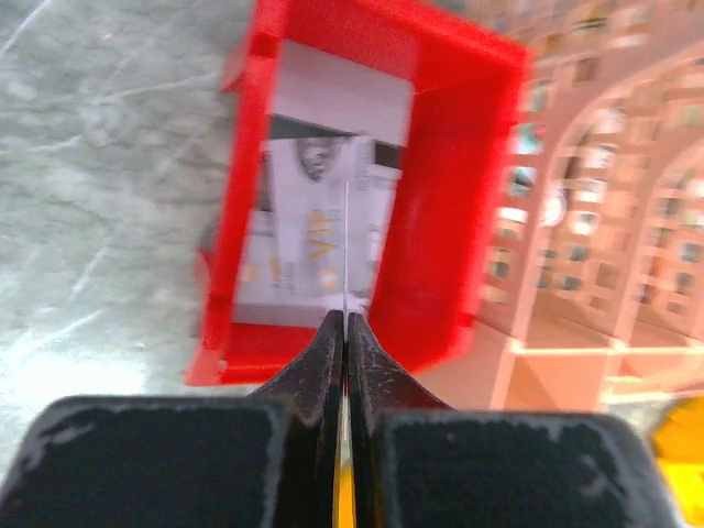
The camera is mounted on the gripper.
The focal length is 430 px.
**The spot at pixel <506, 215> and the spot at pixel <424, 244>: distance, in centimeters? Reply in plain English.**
The vector from the spot at pixel <506, 215> to the spot at pixel <424, 244> has a length of 4 centimeters.

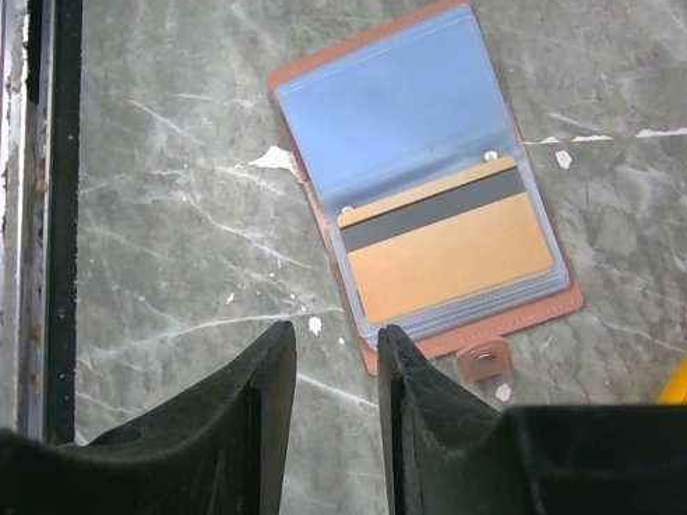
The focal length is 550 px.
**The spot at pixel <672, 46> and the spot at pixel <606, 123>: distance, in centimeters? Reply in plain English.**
The vector from the spot at pixel <672, 46> to the spot at pixel <606, 123> has a length of 5 centimeters.

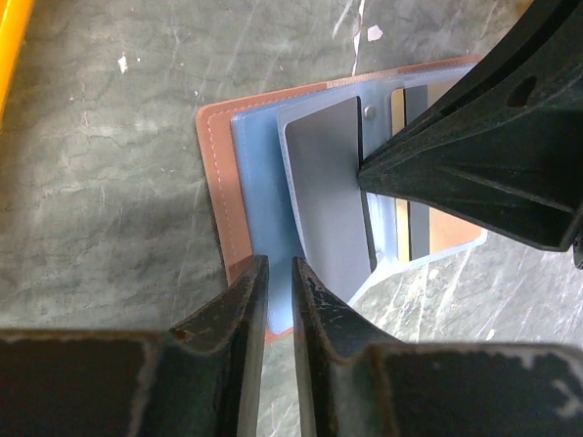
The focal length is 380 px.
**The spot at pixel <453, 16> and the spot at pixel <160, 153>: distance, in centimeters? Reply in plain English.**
The vector from the spot at pixel <453, 16> to the spot at pixel <160, 153> has a length of 16 centimeters.

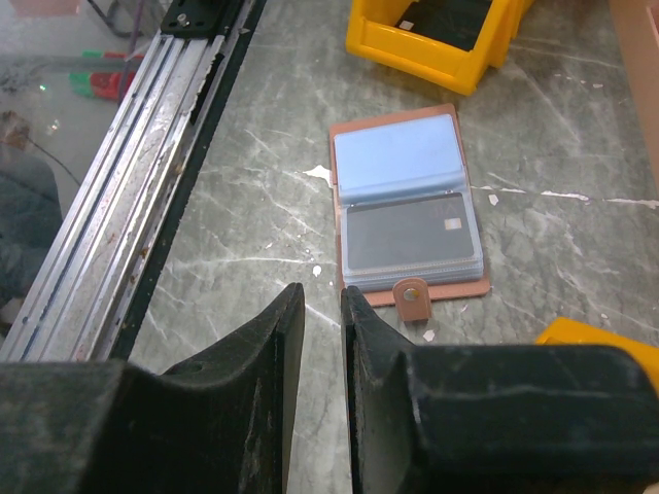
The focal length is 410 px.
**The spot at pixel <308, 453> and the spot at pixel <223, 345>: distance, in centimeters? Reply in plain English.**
The vector from the spot at pixel <308, 453> to the spot at pixel <223, 345> has a length of 20 centimeters.

